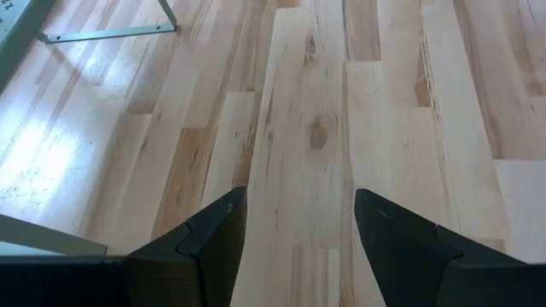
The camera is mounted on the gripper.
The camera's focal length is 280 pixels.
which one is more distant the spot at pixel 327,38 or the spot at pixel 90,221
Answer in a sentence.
Comparing the spot at pixel 90,221 and the spot at pixel 327,38, the more distant object is the spot at pixel 327,38.
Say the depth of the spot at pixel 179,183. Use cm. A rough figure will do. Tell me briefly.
The depth of the spot at pixel 179,183 is 28cm.
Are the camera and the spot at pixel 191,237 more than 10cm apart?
No
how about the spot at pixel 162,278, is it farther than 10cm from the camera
No
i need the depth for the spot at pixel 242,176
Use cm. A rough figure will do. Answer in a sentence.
Along the camera's viewing axis, the spot at pixel 242,176 is 28cm out.
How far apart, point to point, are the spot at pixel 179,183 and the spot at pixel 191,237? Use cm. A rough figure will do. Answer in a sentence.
A straight line from the spot at pixel 179,183 to the spot at pixel 191,237 would be 23cm long.
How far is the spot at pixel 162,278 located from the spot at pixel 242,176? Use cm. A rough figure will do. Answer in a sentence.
The direct distance between the spot at pixel 162,278 and the spot at pixel 242,176 works out to 23cm.
